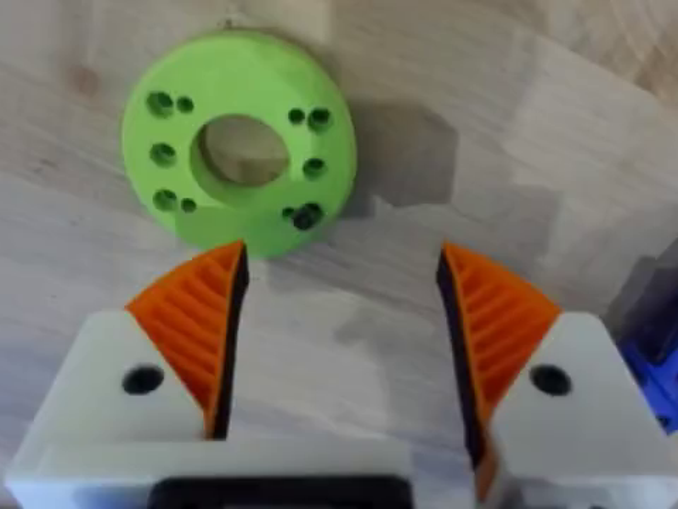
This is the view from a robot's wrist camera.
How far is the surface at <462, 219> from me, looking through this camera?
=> 234 mm
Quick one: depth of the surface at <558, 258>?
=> 248 mm
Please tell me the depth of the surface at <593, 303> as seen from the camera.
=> 264 mm
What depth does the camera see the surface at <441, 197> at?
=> 228 mm
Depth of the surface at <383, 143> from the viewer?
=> 213 mm
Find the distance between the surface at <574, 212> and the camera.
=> 234 mm
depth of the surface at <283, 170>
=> 215 mm
